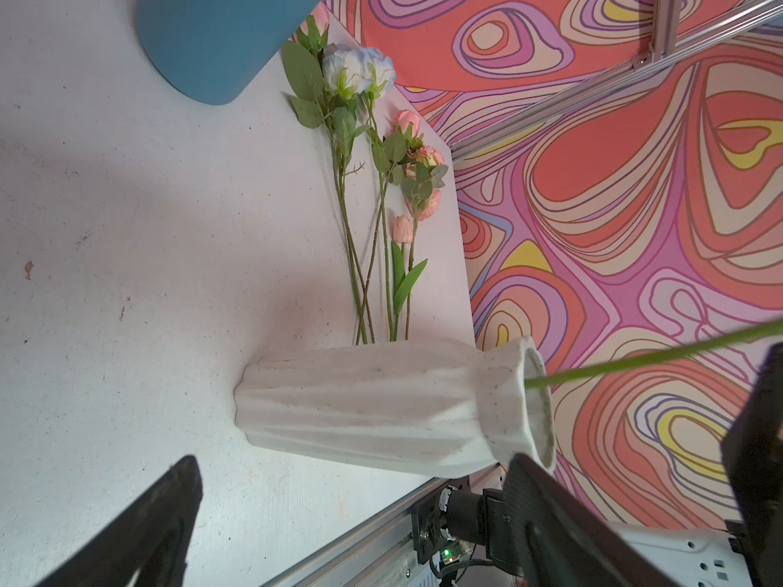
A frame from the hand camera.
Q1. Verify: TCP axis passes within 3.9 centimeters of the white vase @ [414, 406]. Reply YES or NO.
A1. NO

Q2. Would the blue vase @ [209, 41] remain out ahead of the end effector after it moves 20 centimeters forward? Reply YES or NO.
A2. YES

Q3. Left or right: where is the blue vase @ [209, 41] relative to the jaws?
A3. left

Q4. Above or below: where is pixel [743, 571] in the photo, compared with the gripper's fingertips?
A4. below

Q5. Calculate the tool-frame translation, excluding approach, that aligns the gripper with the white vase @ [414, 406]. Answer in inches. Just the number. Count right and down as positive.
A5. (1.4, 1.9)

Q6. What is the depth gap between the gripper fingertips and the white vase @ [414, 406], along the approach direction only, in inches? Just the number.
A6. 2.8

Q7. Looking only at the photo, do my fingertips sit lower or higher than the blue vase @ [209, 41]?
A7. lower

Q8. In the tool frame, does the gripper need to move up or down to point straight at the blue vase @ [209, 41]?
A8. up

